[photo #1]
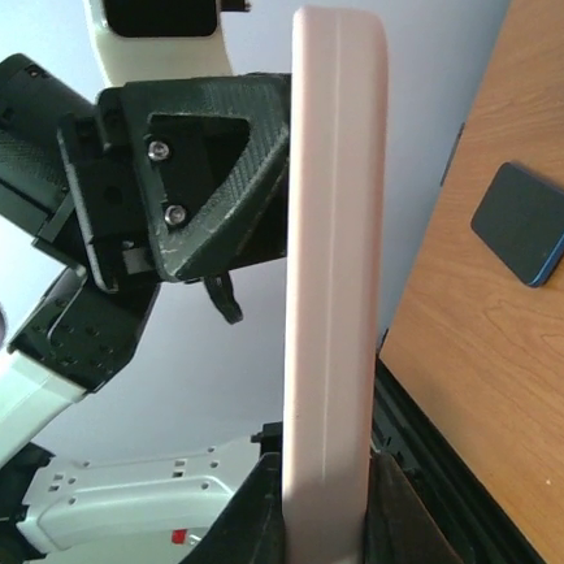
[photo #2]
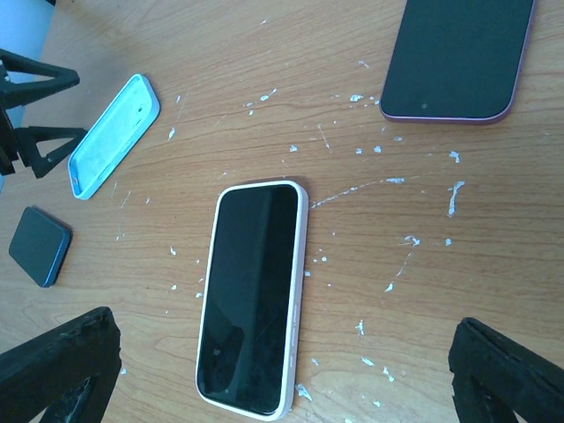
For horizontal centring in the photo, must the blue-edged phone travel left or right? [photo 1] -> Left.
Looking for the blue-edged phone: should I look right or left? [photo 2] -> Left.
